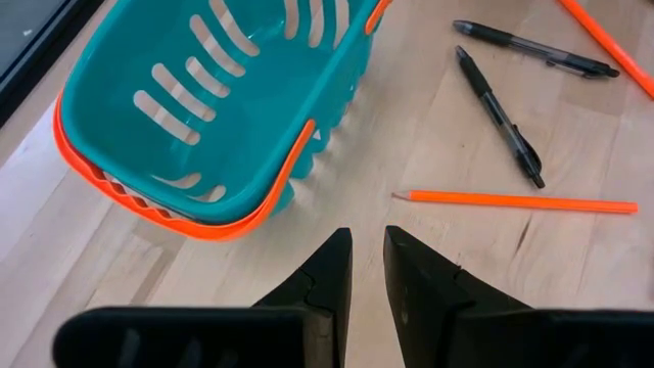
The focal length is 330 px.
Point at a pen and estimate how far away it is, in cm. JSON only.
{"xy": [525, 154], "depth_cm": 25.3}
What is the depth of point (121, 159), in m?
0.227
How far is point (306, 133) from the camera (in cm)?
17.8
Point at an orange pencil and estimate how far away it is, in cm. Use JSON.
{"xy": [421, 195], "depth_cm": 25.7}
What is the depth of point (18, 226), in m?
0.291
